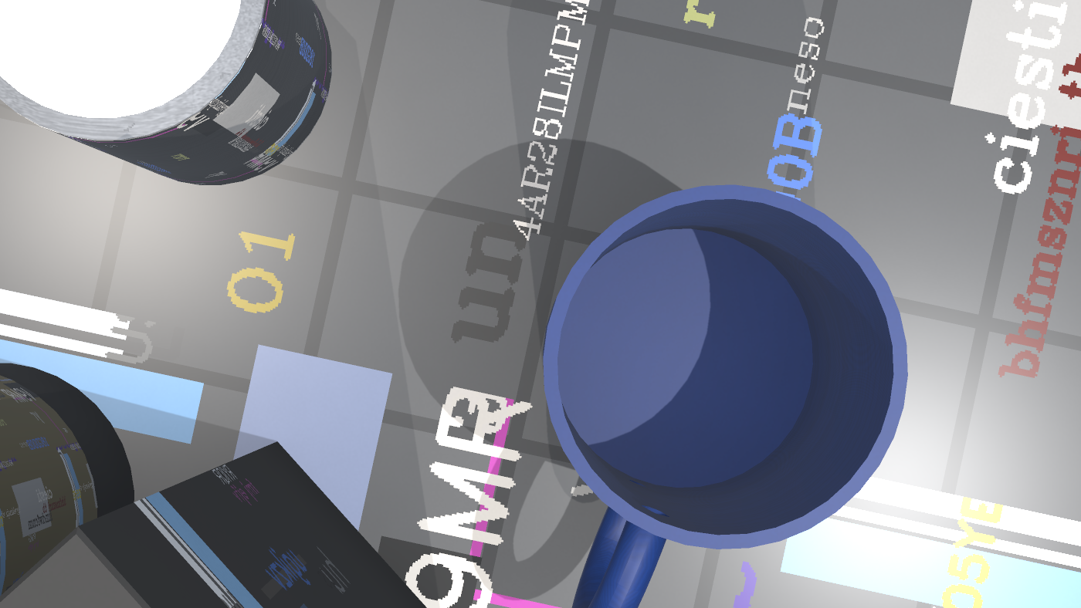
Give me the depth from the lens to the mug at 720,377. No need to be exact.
47cm.
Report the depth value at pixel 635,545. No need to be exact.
38cm.
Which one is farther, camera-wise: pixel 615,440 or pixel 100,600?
Pixel 615,440.
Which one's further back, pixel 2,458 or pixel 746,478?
Pixel 746,478.
